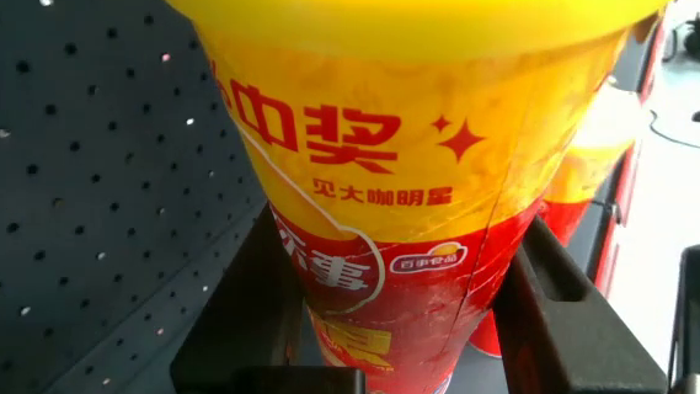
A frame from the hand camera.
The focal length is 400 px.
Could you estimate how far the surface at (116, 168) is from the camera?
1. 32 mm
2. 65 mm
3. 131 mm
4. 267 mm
4.
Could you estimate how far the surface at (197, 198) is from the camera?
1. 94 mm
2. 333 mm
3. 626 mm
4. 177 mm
2.
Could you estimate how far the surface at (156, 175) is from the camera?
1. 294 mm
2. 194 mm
1.
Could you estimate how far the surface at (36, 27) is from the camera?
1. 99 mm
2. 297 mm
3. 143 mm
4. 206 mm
4.
